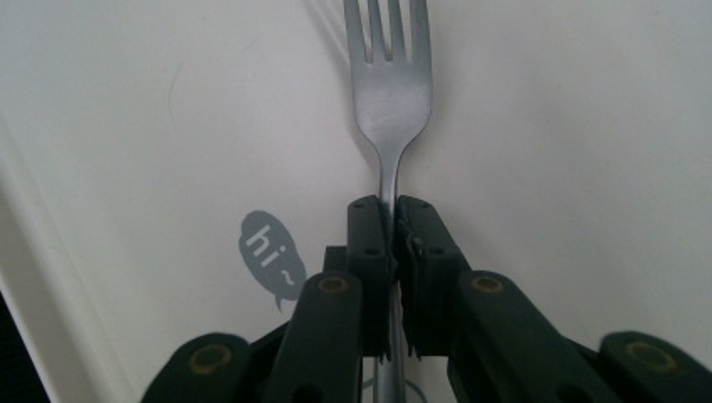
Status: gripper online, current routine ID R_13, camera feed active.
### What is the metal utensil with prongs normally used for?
Picking up and eating food

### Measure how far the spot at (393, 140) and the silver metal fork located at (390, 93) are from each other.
0.5 inches

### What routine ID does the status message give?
R_13

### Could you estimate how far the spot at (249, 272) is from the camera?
4.9 inches

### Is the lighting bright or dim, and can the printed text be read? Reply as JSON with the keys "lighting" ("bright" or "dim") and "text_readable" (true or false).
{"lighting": "dim", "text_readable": true}

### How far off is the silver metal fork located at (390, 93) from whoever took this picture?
3.7 inches

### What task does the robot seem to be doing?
Gripping a fork

